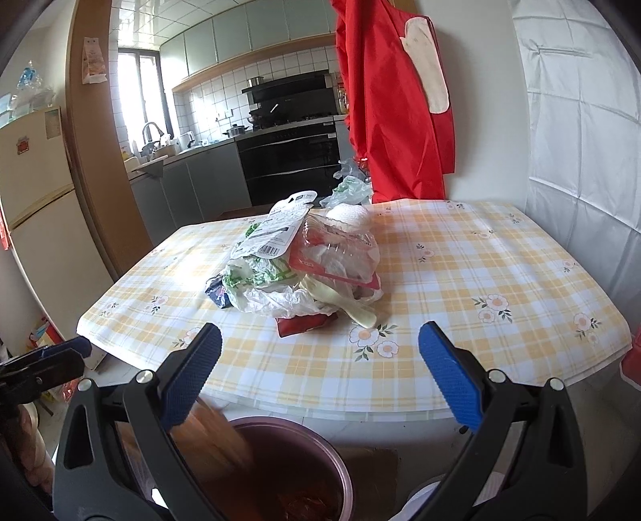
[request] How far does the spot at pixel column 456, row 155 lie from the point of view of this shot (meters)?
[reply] Roughly 0.588 m.
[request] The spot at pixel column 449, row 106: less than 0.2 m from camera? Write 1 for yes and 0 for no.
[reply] 0
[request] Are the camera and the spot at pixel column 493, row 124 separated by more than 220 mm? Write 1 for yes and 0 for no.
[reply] 1
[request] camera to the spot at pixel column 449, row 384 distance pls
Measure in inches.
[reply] Close to 3.0 in.
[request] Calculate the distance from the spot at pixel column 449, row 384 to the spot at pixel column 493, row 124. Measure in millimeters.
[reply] Around 761 mm, point to point.
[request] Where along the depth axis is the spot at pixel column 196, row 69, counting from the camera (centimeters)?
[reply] 178.2 cm.
